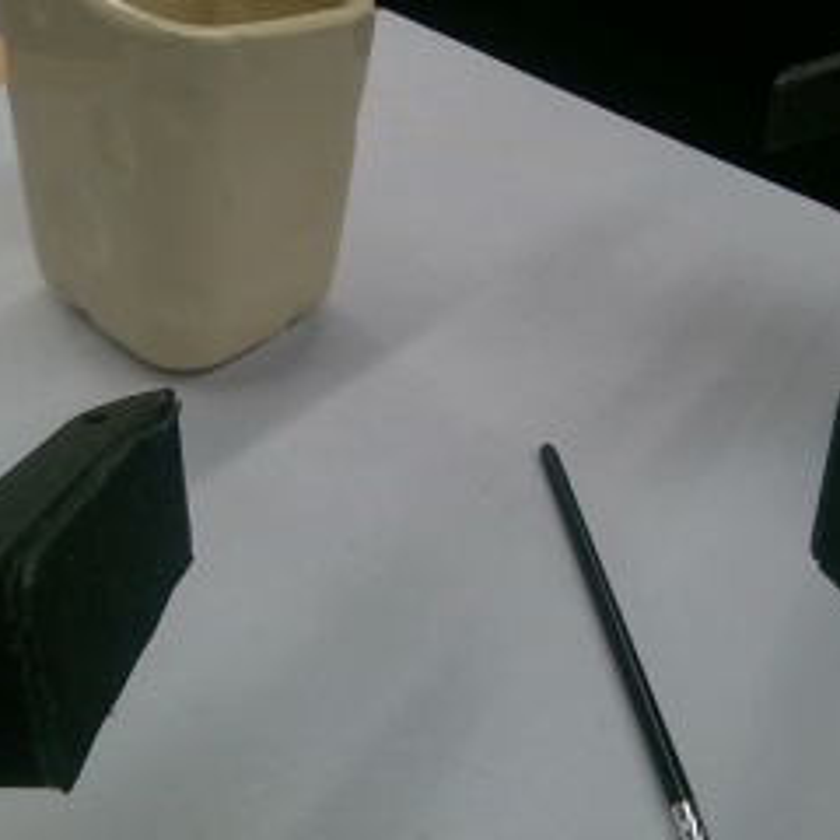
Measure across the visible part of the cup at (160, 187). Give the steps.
Real span ≈ 9.5 cm
Opposite edges: (26, 187), (348, 187)
Span in the image = 348 - 26 = 322 px
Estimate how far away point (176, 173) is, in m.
0.193
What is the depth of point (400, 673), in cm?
18.9
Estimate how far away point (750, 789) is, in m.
0.186
